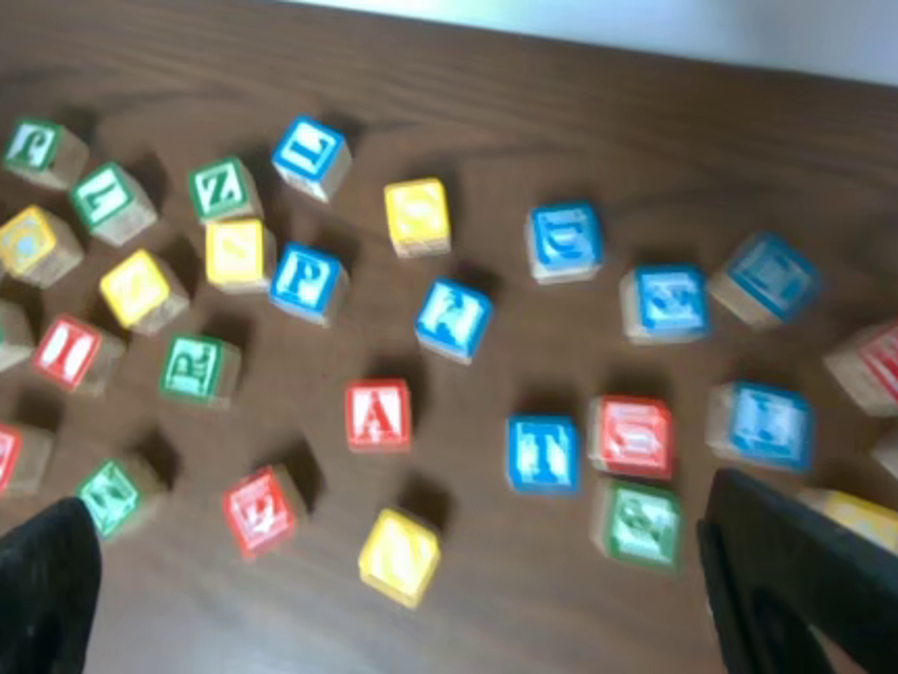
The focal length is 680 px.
To push the cube seen at 766,286 off the nearer of the photo's left and right edges, which side of it do I poke, right or left? Left
If rows were numbered upward starting from the bottom edge, which of the cube seen at 766,286 or the block seen at 400,552 would be in a higher-numbered row? The cube
After a horizontal flip of the picture, which one should I tell a viewer is the rightmost, the cube seen at 766,286 or the block seen at 400,552? The block
